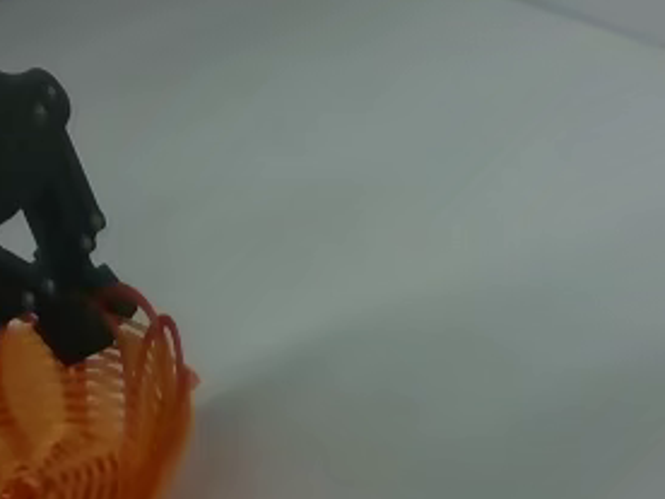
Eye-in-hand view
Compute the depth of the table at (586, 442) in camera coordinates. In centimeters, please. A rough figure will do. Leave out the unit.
41
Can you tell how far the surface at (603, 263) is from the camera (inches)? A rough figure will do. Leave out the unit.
19
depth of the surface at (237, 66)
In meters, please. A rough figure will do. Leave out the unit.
0.69
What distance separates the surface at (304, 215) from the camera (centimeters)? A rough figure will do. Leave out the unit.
55
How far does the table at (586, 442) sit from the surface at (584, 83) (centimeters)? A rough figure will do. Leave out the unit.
23
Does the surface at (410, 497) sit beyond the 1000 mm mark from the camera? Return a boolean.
false
